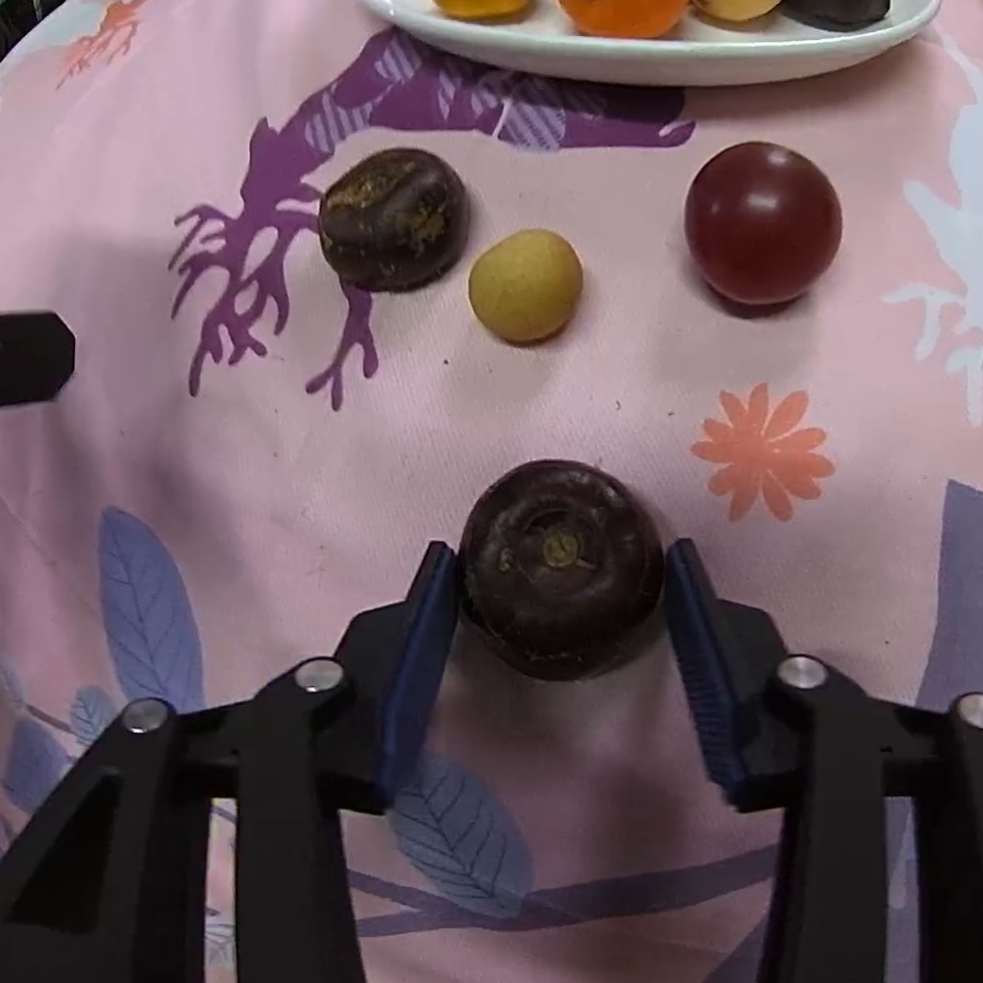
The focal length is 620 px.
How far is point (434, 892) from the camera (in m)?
0.103
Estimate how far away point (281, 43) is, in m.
0.221
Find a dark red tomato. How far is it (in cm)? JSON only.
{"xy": [763, 219], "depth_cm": 13.0}
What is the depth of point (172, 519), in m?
0.142
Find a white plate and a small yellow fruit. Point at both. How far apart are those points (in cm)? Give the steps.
White plate: pixel (701, 52), depth ≈ 14.7 cm
Small yellow fruit: pixel (523, 288), depth ≈ 14.0 cm
Gap in the image plane ≈ 8.5 cm
Depth gap = 14.7 - 14.0 = 0.7 cm
Distance = √(gap in the image plane² + depth gap²) = √(8.5² + 0.7²) = 8.5 cm
